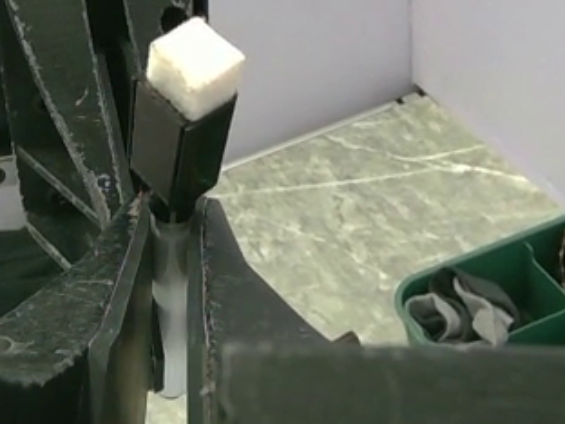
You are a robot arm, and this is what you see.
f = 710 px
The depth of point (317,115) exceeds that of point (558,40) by 26.2 cm.
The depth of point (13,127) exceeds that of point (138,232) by 6.1 cm.
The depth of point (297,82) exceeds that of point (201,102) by 75.7 cm.
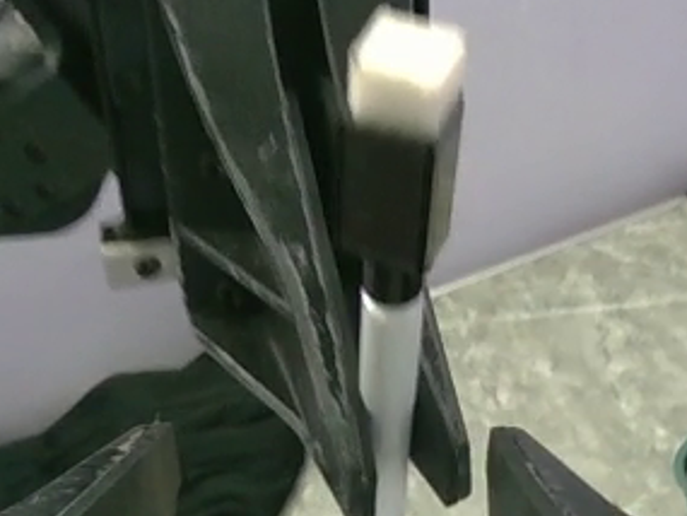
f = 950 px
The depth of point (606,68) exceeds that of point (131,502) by 68.6 cm.
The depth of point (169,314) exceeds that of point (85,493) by 72.9 cm.
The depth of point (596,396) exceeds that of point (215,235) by 47.8 cm.
